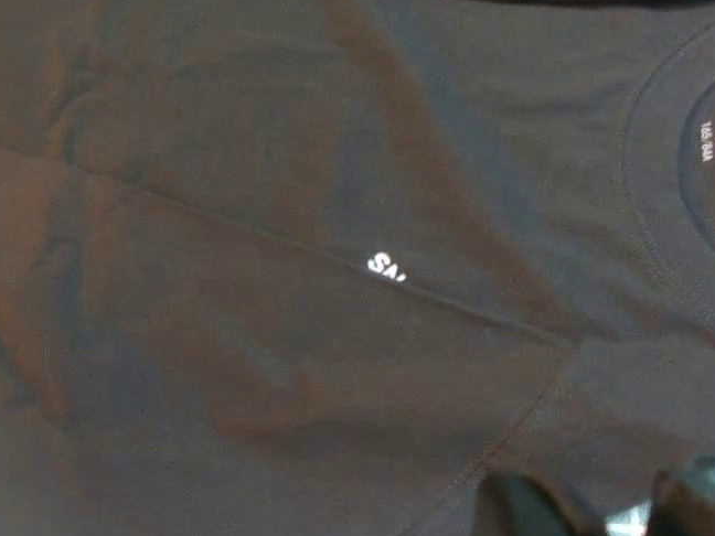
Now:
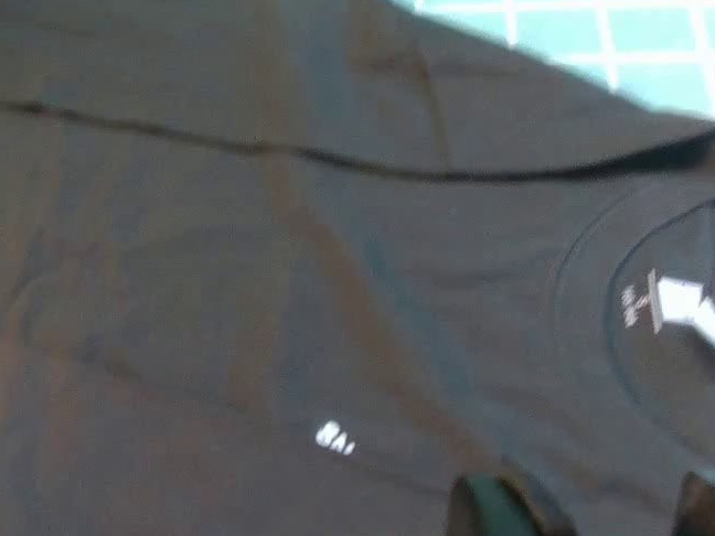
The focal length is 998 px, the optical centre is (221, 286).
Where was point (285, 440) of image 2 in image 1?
[335, 267]
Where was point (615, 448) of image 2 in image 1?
[680, 285]
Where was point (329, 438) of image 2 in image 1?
[381, 267]
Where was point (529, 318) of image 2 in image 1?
[598, 150]
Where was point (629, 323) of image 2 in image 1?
[706, 158]
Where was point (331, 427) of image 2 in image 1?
[383, 256]
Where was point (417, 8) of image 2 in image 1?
out of view
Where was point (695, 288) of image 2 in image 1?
out of view
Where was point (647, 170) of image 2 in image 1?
out of view
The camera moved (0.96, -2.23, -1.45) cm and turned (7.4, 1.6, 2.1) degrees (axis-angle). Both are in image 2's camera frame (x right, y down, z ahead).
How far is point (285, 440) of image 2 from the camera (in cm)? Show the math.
Same point in image 1: (335, 267)
Lens distortion: small
Without the rotation = (335, 267) rotated by (-7.4, -1.6, -2.1) degrees = (309, 393)
Parallax in y = 393 - 440 = -47 px
Pixels from centre = 393 - 286 = 107 px
Depth = (focal length * move down - pixels from centre * move ahead) / parallax = (998 * (-2.23) - 107 * (-1.45)) / (-47) = (-2225.54 - (-155.15)) / (-47) = -2070.39 / (-47) = 44.1 cm
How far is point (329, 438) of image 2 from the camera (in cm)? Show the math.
Same point in image 1: (381, 267)
Lens distortion: small
Without the rotation = (381, 267) rotated by (-7.4, -1.6, -2.1) degrees = (355, 391)
Parallax in y = 391 - 438 = -47 px
Pixels from centre = 391 - 286 = 105 px
Depth = (focal length * move down - pixels from centre * move ahead) / parallax = (998 * (-2.23) - 105 * (-1.45)) / (-47) = (-2225.54 - (-152.25)) / (-47) = -2073.29 / (-47) = 44.1 cm
